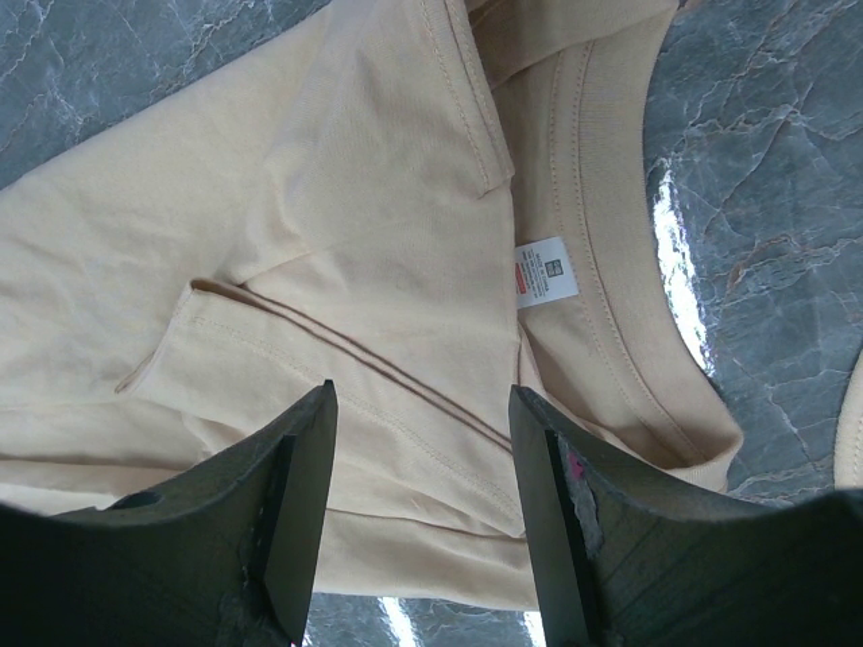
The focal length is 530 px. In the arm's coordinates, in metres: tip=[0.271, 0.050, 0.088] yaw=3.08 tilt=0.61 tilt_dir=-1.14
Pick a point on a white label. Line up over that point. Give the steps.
White label: pixel (544, 270)
Where the gripper would land: (474, 327)
Offset right in the image ≈ 0.024 m
Offset up in the image ≈ 0.022 m
Image right, in the arm's axes = (cos(yaw), sin(yaw)) = (cos(3.08), sin(3.08)) = (-0.998, 0.062)
Image up, in the arm's axes = (-sin(yaw), cos(yaw)) = (-0.062, -0.998)
Move = offset right · image right + offset up · image up = 0.024 · (-0.998, 0.062) + 0.022 · (-0.062, -0.998) = (-0.025, -0.020) m
New position = tip + move = (0.271, 0.050) + (-0.025, -0.020) = (0.246, 0.030) m
Length of the move = √((-0.025)² + (-0.020)²) = 0.032 m
Already lined up (within 0.02 m)? 0.032 ≥ 0.02, so no
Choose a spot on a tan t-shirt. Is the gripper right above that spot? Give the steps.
Tan t-shirt: pixel (310, 219)
Where the gripper would land: (474, 327)
Offset right in the image ≈ -0.061 m
Offset up in the image ≈ 0.041 m
Image right, in the arm's axes = (cos(yaw), sin(yaw)) = (cos(3.08), sin(3.08)) = (-0.998, 0.062)
Image up, in the arm's axes = (-sin(yaw), cos(yaw)) = (-0.062, -0.998)
Move = offset right · image right + offset up · image up = -0.061 · (-0.998, 0.062) + 0.041 · (-0.062, -0.998) = (0.058, -0.045) m
New position = tip + move = (0.271, 0.050) + (0.058, -0.045) = (0.329, 0.005) m
Length of the move = √(0.058² + (-0.045)²) = 0.073 m
Lined up (within 0.02 m)? 0.073 ≥ 0.02, so no
